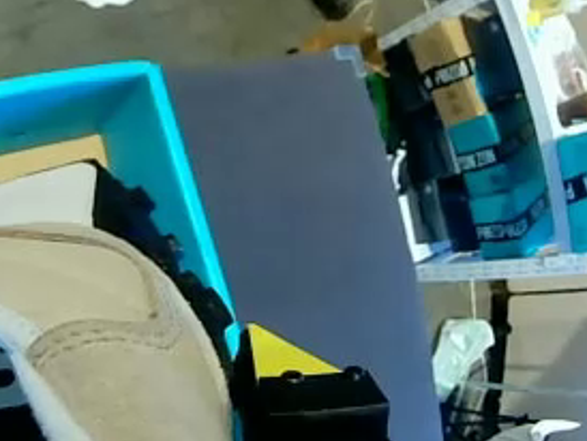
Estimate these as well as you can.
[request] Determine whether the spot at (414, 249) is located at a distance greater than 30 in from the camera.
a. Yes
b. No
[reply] a
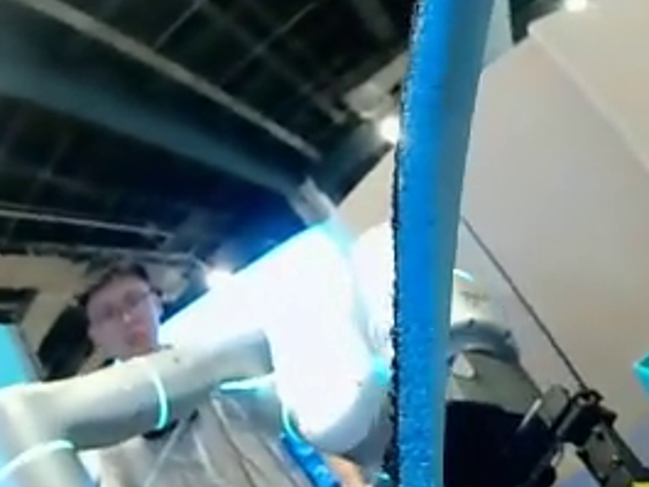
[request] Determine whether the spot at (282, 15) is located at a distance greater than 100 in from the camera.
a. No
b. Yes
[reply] b
